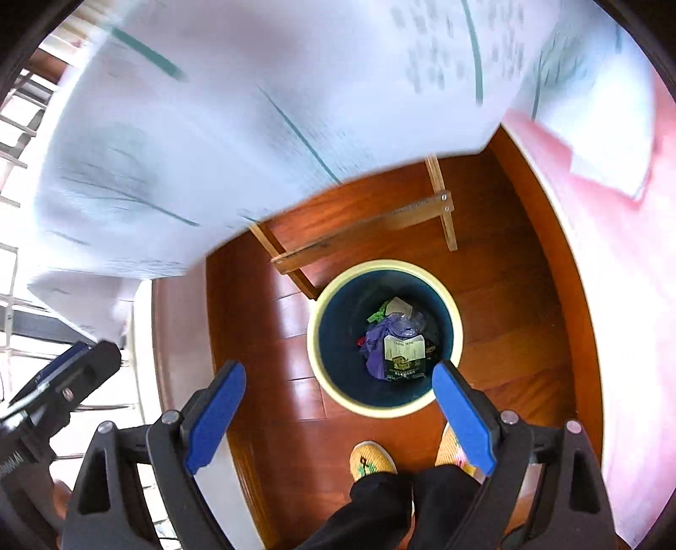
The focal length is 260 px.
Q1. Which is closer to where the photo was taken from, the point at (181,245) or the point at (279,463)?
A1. point at (181,245)

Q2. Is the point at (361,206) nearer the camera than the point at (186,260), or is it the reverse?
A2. point at (186,260)

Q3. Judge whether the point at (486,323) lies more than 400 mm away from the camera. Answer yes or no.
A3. yes

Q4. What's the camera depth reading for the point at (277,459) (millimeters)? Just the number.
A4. 673

